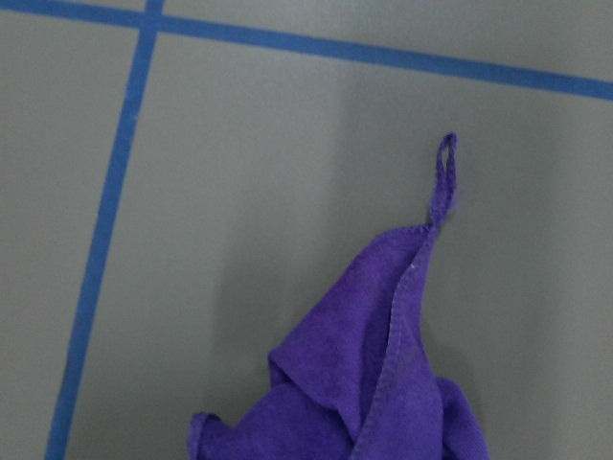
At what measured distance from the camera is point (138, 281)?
0.226 meters

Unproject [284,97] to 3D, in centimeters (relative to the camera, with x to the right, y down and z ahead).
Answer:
(-1.2, -6.9, 23.3)

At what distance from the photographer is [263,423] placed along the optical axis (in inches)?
7.69

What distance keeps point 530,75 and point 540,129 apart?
2.9 centimetres

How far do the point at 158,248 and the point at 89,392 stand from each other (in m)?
0.079

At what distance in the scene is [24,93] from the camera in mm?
236

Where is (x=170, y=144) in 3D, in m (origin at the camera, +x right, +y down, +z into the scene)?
(-0.072, -0.044, 0.232)

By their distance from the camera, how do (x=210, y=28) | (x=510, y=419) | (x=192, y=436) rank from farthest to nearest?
1. (x=210, y=28)
2. (x=510, y=419)
3. (x=192, y=436)

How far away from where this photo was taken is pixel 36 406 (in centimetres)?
22.2

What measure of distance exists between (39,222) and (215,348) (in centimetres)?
11.2

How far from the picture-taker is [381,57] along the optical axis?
0.764 ft

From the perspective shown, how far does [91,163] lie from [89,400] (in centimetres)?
12.1

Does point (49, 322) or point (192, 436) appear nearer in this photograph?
point (192, 436)

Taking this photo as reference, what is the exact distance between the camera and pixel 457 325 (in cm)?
22.1

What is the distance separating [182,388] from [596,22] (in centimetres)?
28.6

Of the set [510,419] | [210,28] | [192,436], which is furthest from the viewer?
[210,28]

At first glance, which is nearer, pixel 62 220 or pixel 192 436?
pixel 192 436

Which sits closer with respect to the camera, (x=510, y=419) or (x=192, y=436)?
(x=192, y=436)

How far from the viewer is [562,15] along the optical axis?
233 millimetres

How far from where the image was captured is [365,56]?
233 millimetres

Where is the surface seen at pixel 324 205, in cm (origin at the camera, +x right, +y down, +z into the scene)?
(0.8, -1.2, 22.7)

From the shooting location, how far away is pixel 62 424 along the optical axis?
220 mm

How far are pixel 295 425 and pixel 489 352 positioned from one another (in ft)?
0.334
